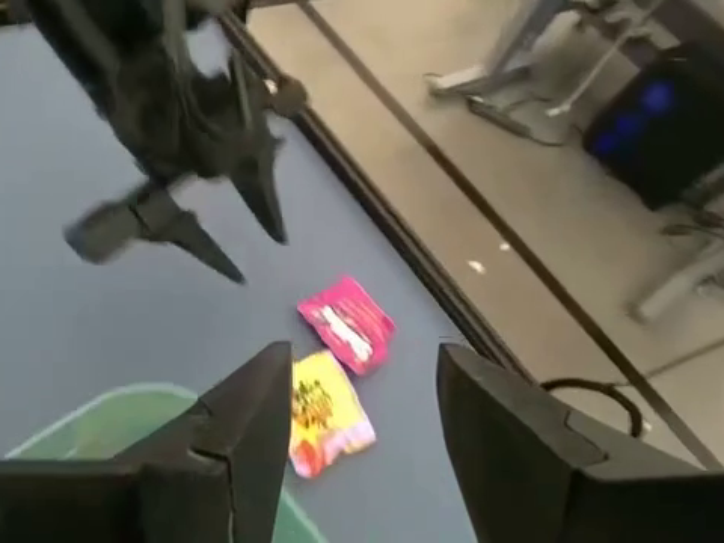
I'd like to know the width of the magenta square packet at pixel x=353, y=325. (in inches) 3.3 inches
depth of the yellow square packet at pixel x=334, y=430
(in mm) 389 millimetres
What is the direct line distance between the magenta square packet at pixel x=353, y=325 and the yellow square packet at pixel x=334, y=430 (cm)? 9.9 centimetres
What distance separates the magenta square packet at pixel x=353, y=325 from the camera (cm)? 44.6 centimetres
